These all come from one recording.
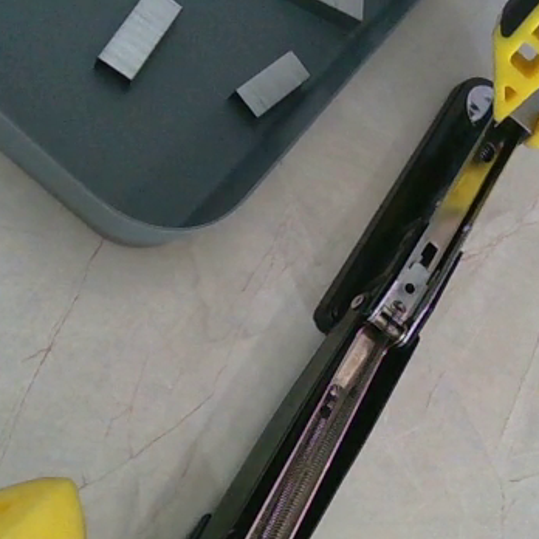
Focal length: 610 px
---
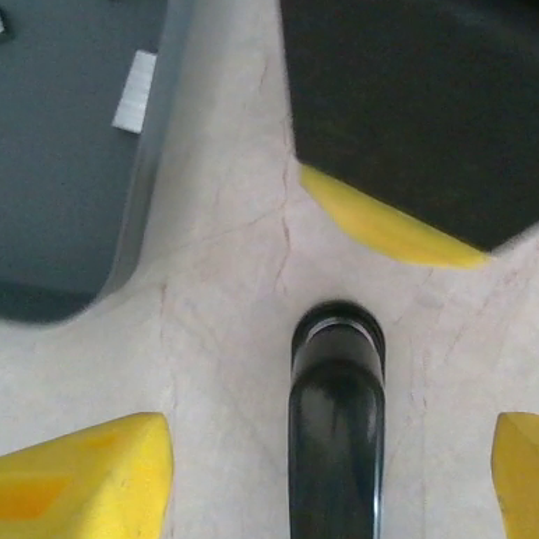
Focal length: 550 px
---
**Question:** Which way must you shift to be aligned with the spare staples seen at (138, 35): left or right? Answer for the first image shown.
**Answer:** Confirmed: left.

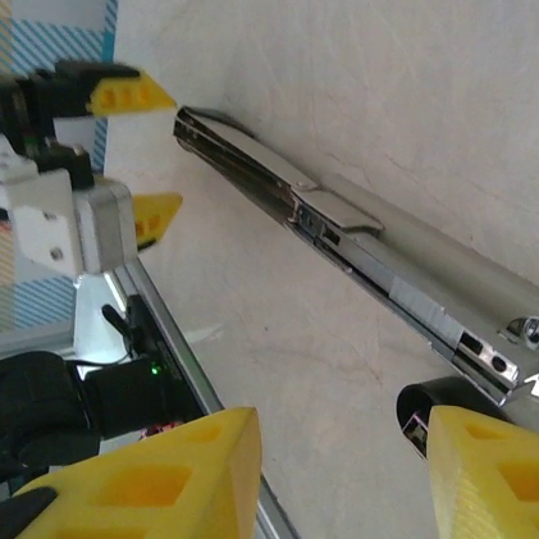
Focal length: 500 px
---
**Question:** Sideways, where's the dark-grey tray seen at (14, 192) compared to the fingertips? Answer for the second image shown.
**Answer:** For the dark-grey tray seen at (14, 192): 12.6 cm left.

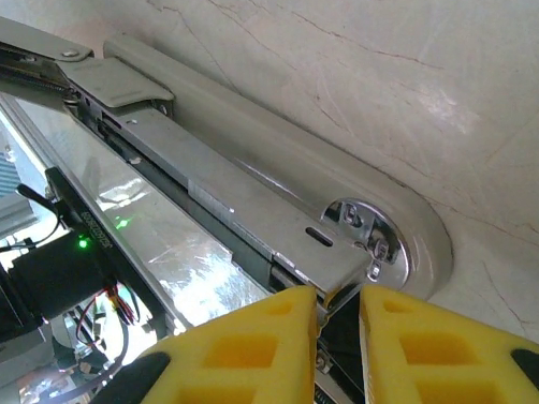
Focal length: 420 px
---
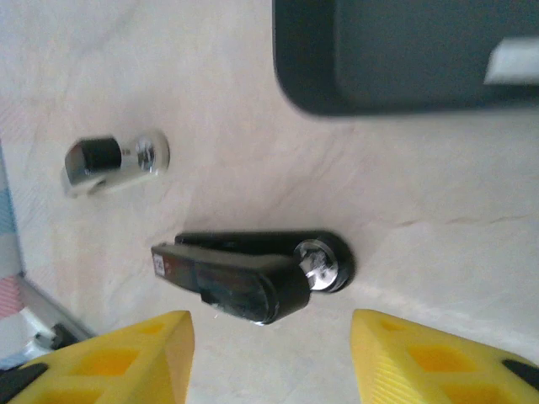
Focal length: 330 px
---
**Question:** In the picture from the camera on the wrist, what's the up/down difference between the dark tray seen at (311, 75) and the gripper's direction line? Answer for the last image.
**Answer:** The dark tray seen at (311, 75) is 5.8 cm up.

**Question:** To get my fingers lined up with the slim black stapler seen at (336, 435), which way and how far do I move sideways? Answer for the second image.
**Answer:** Around 0.2 cm right.

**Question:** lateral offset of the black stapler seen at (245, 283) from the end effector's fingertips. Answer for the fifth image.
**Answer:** Estimate: 1.1 cm left.

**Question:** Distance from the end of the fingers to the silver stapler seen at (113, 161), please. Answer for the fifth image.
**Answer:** 19.9 cm in a straight line.

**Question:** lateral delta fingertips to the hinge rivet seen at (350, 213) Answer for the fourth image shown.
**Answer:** My estimate is 0.3 cm right.

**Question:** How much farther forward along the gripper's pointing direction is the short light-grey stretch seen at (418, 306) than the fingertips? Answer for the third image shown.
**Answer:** 8.8 cm ahead.

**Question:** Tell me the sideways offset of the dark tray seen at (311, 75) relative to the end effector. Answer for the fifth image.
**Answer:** Approximately 1.9 cm right.

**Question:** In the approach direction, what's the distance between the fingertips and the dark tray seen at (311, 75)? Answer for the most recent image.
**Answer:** Something like 9.7 cm.

